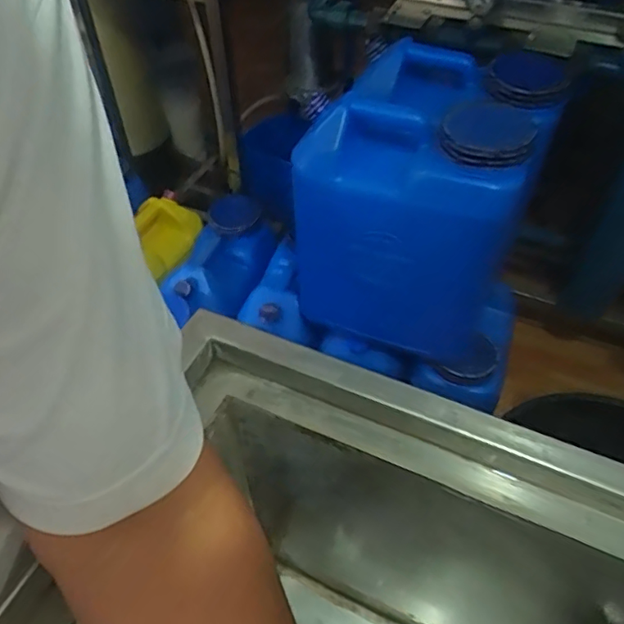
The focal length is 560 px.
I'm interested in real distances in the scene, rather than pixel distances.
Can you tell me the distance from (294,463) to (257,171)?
4.047ft

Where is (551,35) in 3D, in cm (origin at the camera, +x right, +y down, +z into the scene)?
(39.4, -45.4, 91.5)

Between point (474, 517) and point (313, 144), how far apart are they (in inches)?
21.84

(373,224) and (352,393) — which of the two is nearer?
(352,393)

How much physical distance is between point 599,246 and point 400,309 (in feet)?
2.408

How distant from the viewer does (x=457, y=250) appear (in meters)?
0.772

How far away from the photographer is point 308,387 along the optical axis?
43.8 cm

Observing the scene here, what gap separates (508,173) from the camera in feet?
2.235

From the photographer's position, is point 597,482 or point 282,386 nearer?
point 597,482

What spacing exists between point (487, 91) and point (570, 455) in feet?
1.975

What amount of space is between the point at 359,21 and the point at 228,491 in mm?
936

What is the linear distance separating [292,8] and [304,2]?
6.6 cm

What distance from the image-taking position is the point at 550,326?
1.587 meters

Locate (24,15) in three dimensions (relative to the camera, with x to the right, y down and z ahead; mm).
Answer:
(-88, -92, 172)

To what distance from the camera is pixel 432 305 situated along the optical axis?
0.888m

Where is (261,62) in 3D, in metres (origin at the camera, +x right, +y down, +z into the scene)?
(-0.124, -0.615, 1.374)

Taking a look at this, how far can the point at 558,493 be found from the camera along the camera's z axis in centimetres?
38.6

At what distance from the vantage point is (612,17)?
89.8 centimetres

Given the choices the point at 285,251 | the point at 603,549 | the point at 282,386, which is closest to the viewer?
the point at 603,549

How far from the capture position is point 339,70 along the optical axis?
1.287 m

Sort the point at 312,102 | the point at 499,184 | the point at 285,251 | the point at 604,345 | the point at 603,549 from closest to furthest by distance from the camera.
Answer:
the point at 603,549
the point at 499,184
the point at 312,102
the point at 285,251
the point at 604,345

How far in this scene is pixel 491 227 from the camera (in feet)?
2.451

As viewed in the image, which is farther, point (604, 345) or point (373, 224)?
point (604, 345)
